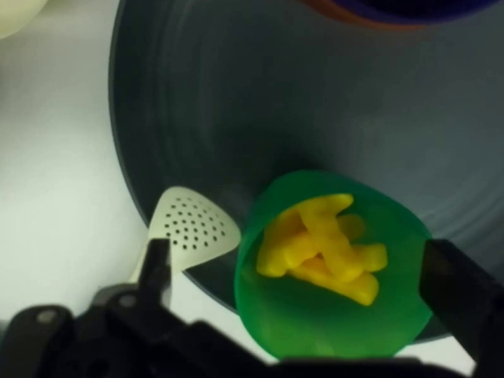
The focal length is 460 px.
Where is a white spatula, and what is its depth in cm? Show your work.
Location: (192, 229)
Opposite edges: (161, 195), (213, 259)
Apparent span = √((213 − 161)² + (259 − 195)²) = 82 px
Actual span ≈ 3.9 cm
Distance = focal length × actual span ÷ apparent span = 460 × 3.9 ÷ 82 = 21.9 cm
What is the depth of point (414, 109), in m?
0.24
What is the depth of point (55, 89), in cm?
24.3
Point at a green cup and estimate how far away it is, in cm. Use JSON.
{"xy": [336, 332], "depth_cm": 20.9}
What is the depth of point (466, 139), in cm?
24.4
